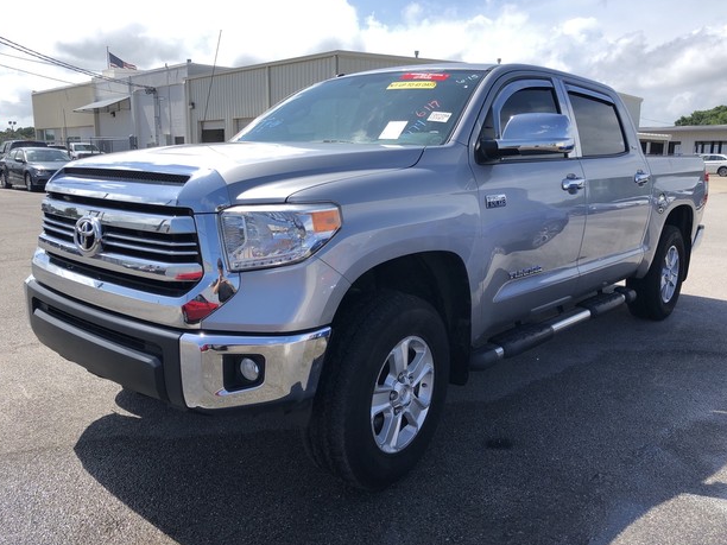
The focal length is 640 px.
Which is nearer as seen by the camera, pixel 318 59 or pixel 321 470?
pixel 321 470

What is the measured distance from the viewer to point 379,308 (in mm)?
2756

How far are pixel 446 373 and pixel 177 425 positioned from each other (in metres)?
1.59

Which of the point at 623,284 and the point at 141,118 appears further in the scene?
the point at 141,118

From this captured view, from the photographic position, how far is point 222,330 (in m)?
2.38

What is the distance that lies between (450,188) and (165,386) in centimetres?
160

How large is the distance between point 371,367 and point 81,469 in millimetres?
1601

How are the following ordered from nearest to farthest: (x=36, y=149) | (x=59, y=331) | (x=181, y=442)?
(x=59, y=331) < (x=181, y=442) < (x=36, y=149)

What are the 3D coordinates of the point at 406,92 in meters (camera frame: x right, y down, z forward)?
(0.26, -1.08, 3.82)

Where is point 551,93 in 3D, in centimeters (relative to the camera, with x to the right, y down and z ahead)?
(125, -119, 423)

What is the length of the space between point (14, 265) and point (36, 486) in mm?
6036

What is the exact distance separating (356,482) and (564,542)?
0.89m

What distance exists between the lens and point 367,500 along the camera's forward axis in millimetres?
2907

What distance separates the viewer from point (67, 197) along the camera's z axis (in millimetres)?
3033

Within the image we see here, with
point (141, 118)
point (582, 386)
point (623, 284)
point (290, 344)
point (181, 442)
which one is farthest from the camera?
point (141, 118)

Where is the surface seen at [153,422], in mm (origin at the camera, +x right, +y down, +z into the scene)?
(-1209, 863, 3688)

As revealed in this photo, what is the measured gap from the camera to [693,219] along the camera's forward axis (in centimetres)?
607

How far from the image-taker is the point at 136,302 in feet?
8.33

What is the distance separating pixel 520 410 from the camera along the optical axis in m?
3.96

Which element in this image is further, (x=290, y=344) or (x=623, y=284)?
(x=623, y=284)

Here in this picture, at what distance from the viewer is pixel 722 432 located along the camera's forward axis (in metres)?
3.68

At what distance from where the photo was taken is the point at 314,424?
8.75 feet

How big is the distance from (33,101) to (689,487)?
61147mm
